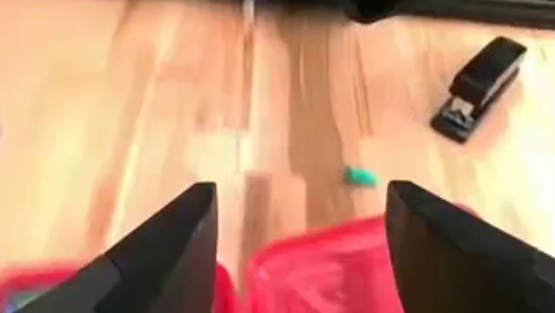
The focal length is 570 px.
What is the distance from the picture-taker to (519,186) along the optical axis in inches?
17.08

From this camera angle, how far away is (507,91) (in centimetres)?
50.5

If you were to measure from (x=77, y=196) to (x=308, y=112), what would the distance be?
0.624 feet

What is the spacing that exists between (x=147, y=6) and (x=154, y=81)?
0.359 ft

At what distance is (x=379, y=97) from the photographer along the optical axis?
484 mm

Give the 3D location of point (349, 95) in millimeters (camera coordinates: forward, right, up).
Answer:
(482, 61, 53)

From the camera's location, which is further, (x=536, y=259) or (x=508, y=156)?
(x=508, y=156)

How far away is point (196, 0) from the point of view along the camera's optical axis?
549mm

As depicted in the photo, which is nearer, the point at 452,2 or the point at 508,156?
the point at 508,156

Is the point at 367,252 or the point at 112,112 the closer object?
the point at 367,252

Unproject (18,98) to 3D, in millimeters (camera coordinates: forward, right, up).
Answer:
(439, -207, 46)

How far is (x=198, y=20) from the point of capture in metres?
0.53

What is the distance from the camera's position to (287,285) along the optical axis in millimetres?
331

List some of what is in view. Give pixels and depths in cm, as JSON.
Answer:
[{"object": "black stapler", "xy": [487, 81], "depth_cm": 44.1}]

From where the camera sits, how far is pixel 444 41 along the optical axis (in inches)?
21.54

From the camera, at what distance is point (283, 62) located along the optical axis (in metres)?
0.50

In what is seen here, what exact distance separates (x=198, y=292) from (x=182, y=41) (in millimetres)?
447

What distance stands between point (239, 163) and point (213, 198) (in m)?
0.32
